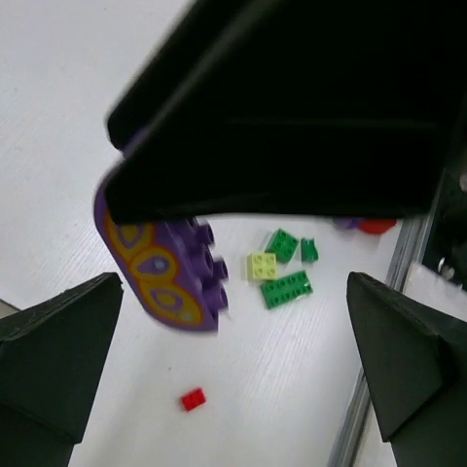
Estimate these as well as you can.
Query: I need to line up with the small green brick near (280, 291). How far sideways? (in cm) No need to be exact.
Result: 5 to the right
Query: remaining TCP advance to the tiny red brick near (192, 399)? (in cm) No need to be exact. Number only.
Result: 4
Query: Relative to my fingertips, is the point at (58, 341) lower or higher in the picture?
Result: lower
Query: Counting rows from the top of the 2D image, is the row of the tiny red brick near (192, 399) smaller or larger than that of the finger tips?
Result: larger
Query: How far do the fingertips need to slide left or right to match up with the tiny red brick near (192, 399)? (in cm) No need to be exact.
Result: 5 to the left
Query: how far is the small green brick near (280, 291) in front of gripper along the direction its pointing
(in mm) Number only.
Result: 165
